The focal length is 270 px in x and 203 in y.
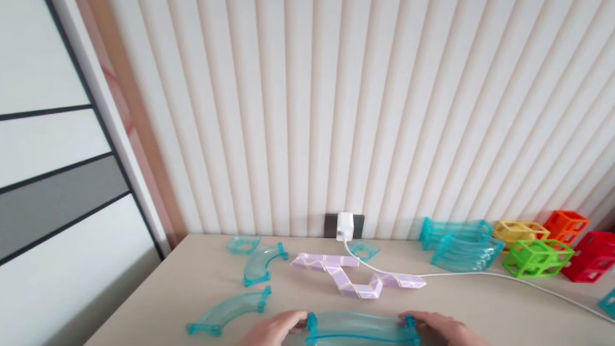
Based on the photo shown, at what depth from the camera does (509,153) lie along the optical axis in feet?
1.501

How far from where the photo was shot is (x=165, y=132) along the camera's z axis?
0.524 metres

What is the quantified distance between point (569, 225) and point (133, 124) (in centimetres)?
89.5

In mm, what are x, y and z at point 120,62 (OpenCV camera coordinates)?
(-275, -218, 456)

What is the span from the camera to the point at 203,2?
15.30 inches

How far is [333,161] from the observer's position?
51.4cm

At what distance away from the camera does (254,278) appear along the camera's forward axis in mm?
494

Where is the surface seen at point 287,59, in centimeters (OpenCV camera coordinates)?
(-2.7, -22.5, 41.8)

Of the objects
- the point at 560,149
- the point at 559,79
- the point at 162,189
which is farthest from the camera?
the point at 162,189

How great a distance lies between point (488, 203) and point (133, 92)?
720 mm

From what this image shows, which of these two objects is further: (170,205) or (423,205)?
(170,205)

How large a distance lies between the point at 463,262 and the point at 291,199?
41.0cm

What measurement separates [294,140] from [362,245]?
1.101ft

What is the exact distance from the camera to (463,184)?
0.512 meters

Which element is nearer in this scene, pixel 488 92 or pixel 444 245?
pixel 488 92

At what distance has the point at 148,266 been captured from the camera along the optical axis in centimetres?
58.8

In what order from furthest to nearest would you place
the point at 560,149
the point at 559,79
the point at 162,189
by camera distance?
1. the point at 162,189
2. the point at 560,149
3. the point at 559,79

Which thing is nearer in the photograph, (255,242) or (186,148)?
(186,148)

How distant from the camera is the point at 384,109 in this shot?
44.4 cm

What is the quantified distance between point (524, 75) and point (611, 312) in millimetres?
573

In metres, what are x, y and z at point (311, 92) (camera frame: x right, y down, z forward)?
(0.010, -0.172, 0.444)

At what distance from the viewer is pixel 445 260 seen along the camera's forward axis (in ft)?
1.714

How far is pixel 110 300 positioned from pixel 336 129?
533 millimetres
